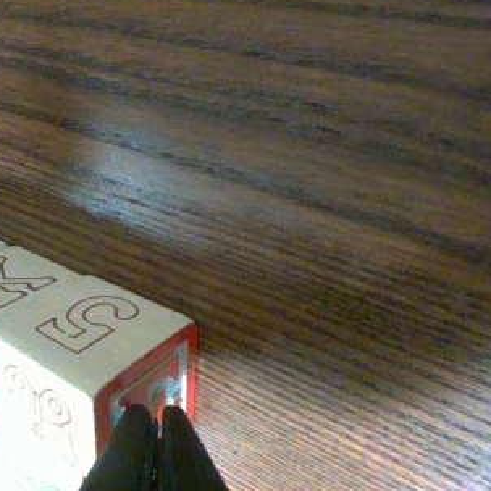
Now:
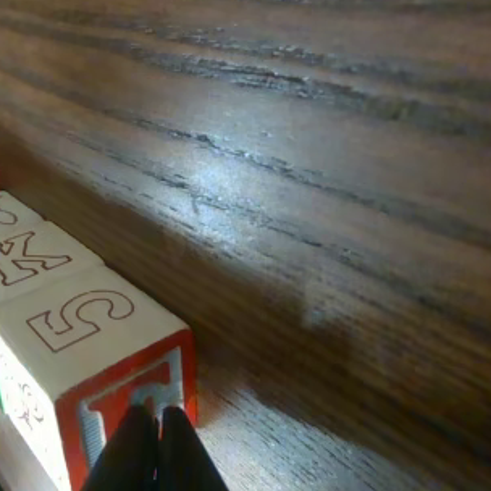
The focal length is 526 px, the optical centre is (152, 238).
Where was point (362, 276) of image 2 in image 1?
[16, 151]
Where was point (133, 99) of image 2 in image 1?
out of view
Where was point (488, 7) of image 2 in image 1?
[29, 17]
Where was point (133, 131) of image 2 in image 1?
out of view
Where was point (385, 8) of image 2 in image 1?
[2, 17]
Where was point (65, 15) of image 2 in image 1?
out of view
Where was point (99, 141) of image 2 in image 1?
out of view
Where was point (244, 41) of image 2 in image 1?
out of view
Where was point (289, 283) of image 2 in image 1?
out of view
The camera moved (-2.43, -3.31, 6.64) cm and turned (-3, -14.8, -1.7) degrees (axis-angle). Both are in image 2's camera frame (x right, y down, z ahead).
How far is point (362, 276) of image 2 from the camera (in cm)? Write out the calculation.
Same point in image 1: (16, 151)
Lens distortion: small
With the camera's turn undone = (16, 151) rotated by (3, 14.8, 1.7) degrees = (157, 124)
Shift in x = 157 - 362 = -205 px
Pixels from centre = 157 - 152 = 5 px
Depth = (focal length · move right - pixels from centre · move ahead) / shift = (526 · (-2.43) - 5 · 6.64) / (-205) = (-1278.18 - 33.2) / (-205) = -1311.38 / (-205) = 6.4 cm
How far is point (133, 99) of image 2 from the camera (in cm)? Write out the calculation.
Same point in image 1: out of view, so can't triangulate
Depth by eye ≈ 9.2 cm
